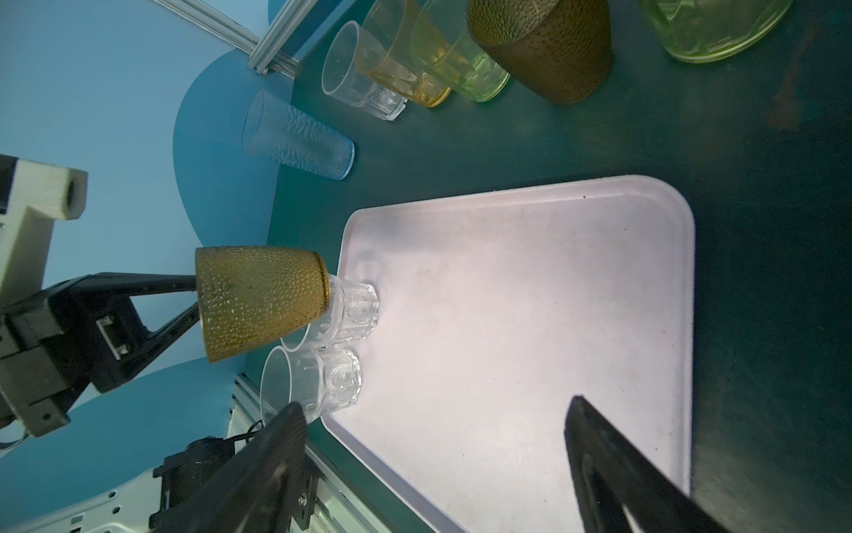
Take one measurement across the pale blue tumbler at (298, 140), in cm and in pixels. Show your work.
True size ≈ 7.2 cm
Opposite edges: (286, 165), (310, 117)
Size in pixels = sqrt((310 - 286)^2 + (165 - 117)^2) = 54 px
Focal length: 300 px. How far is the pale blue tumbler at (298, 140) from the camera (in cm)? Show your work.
Distance from the camera = focal length * true size / size in pixels = 300 * 7.2 / 54 = 40.0 cm
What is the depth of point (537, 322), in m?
0.229
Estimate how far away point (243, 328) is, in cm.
19.6
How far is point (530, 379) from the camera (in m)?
0.225
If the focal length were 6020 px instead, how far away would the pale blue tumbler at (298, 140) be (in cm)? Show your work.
Distance from the camera = focal length * true size / size in pixels = 6020 * 7.2 / 54 = 802.7 cm
